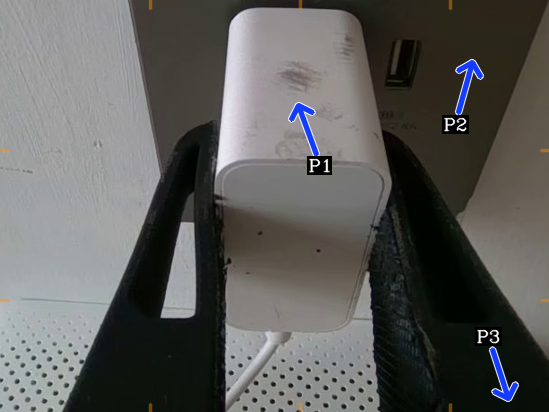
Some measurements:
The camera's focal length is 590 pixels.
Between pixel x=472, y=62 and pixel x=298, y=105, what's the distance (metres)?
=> Close to 0.051 meters.
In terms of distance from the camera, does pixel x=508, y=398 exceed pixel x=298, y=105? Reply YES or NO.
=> NO
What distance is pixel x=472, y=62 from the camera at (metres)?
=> 0.132 meters, roughly.
